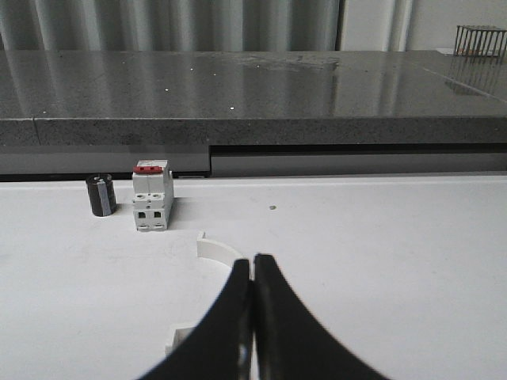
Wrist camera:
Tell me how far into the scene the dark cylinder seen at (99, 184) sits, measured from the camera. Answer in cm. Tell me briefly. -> Relative to the camera, the dark cylinder seen at (99, 184) sits at a depth of 46.6cm.
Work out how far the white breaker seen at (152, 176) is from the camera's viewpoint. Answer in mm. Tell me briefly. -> From the lens, the white breaker seen at (152, 176) is about 437mm away.
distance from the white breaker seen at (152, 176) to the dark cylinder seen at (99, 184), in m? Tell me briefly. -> The white breaker seen at (152, 176) and the dark cylinder seen at (99, 184) are 0.076m apart.
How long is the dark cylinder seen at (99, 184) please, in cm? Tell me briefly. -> At full length, the dark cylinder seen at (99, 184) measures close to 5.1cm.
